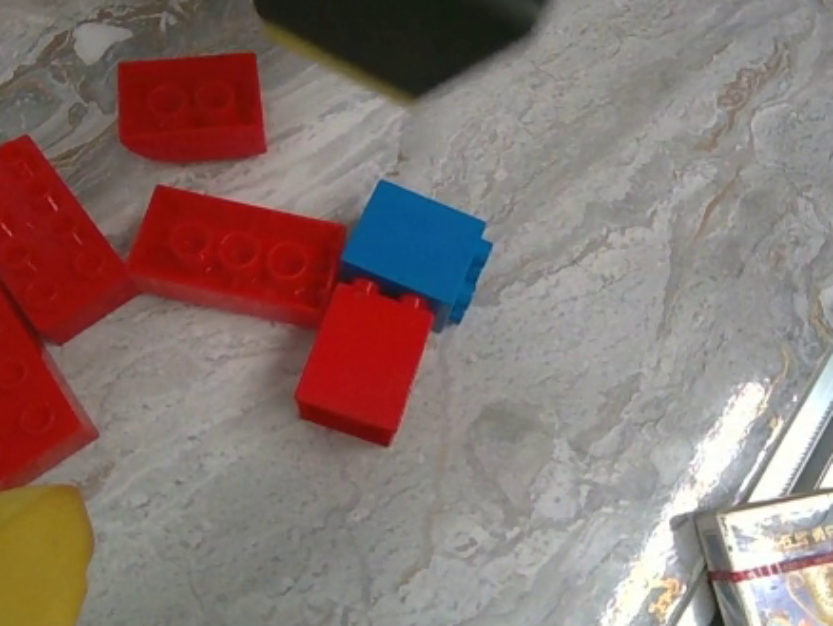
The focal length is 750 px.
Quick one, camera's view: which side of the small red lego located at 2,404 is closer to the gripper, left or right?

right

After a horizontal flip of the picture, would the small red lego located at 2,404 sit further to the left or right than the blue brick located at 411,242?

right

